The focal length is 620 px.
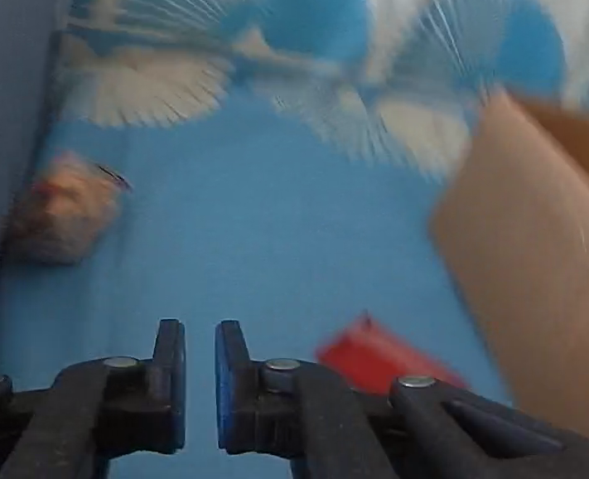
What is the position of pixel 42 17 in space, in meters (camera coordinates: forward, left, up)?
(0.378, 0.171, 0.152)

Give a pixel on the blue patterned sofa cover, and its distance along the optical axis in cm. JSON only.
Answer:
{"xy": [263, 214], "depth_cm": 43.7}

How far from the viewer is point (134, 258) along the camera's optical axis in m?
0.362

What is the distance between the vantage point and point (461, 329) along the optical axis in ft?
1.323

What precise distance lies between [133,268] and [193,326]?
0.056 meters

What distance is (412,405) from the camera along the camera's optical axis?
0.096 m

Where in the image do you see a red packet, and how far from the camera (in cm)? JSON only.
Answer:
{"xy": [373, 357], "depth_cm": 34.2}

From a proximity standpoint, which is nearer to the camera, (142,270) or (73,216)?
(73,216)

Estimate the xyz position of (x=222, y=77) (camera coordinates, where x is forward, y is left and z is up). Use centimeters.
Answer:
(59.3, 7.0, 16.0)

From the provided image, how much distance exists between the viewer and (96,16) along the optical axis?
1.772 feet

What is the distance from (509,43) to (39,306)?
0.614 m

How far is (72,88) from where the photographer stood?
51.8 centimetres

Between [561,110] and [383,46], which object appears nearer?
[561,110]

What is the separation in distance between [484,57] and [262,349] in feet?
1.674

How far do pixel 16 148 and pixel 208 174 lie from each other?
7.12 inches

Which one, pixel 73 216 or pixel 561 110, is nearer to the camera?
pixel 73 216

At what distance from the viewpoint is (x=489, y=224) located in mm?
408

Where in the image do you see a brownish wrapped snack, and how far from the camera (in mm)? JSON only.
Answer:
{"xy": [67, 214], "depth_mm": 305}

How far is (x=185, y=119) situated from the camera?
52.9 cm

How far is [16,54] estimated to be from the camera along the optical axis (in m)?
0.295
